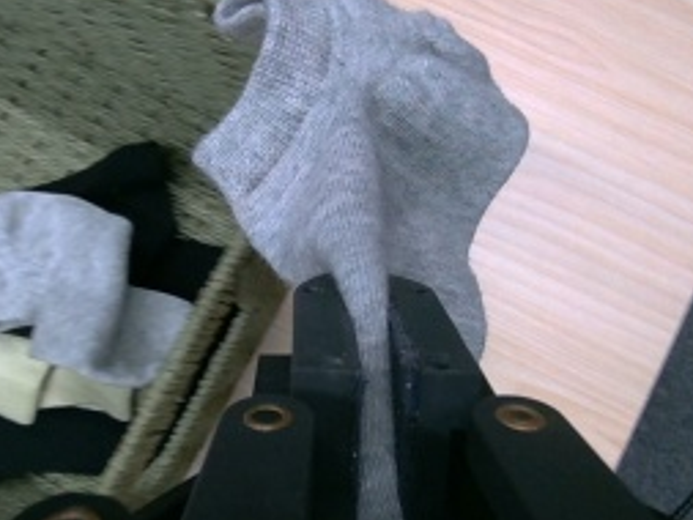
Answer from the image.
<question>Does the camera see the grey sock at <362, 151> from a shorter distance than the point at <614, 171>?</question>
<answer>Yes.</answer>
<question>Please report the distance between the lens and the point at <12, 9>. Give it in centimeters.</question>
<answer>~31.2 cm.</answer>
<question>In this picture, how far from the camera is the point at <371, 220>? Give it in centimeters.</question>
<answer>~10.9 cm.</answer>
